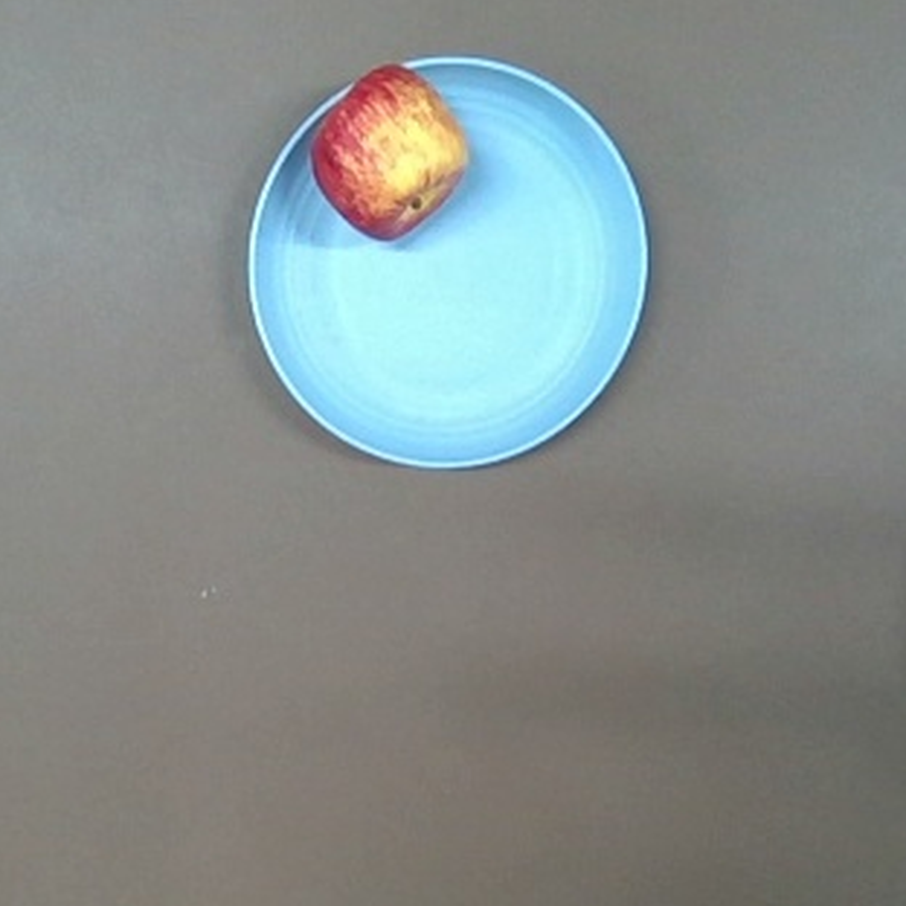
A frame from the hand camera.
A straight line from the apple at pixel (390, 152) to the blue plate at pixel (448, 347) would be 114mm long.
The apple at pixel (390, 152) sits 506mm from the camera.
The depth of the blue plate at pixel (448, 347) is 590mm.
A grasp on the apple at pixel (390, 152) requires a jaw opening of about 69mm.
